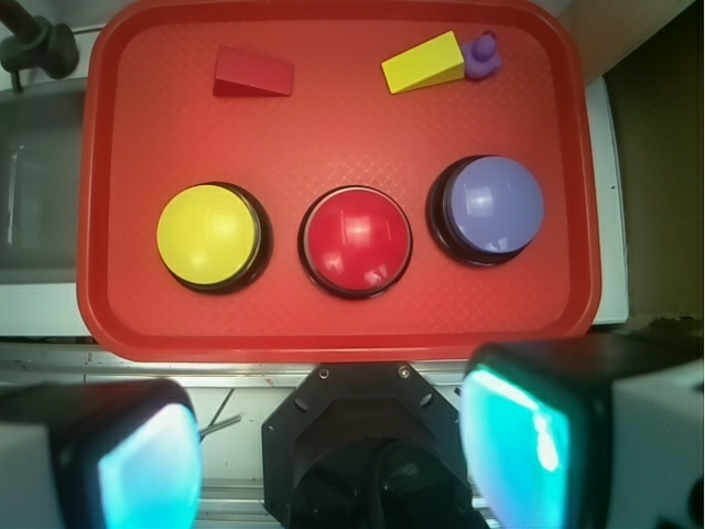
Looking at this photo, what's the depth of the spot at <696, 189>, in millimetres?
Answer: 240
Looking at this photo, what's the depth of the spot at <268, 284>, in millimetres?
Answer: 292
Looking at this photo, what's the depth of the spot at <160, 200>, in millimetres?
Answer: 294
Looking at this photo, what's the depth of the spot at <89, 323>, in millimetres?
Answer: 273
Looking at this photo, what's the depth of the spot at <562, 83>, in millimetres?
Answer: 302
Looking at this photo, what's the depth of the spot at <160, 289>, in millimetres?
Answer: 290
